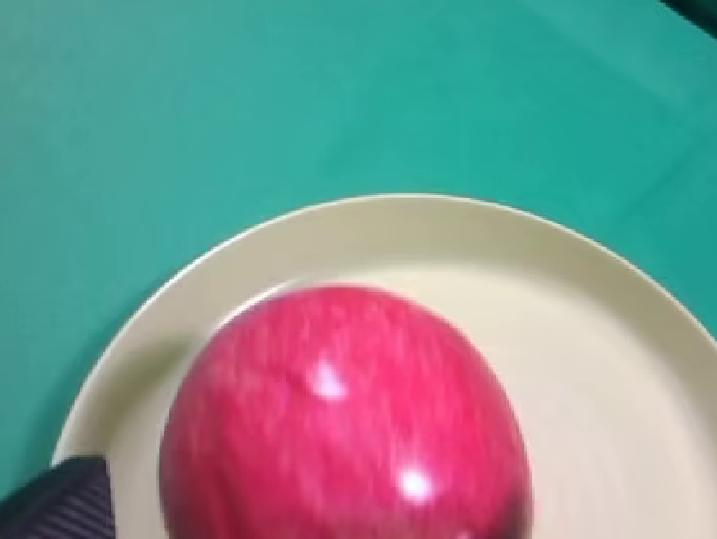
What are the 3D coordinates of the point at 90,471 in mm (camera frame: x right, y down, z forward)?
(-36, 27, 113)

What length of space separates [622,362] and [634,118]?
107 millimetres

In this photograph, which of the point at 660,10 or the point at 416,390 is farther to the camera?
the point at 660,10

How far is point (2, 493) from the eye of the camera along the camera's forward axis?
0.213m

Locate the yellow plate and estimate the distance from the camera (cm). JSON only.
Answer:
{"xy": [663, 420], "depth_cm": 22.2}

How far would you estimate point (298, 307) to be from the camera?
0.484ft

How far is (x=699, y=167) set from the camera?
0.929 ft

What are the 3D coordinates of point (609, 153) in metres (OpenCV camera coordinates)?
(0.090, -0.042, 0.285)

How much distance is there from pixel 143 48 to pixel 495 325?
164mm

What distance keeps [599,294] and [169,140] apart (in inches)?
5.91

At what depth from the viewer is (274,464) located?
128mm

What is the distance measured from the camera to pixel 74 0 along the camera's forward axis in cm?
31.2

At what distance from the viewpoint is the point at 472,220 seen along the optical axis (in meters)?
0.246

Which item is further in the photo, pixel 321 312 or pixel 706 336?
pixel 706 336

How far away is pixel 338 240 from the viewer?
0.243 meters

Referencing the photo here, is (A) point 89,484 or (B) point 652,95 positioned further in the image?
(B) point 652,95

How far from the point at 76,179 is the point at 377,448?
0.583ft

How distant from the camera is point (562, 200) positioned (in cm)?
27.3
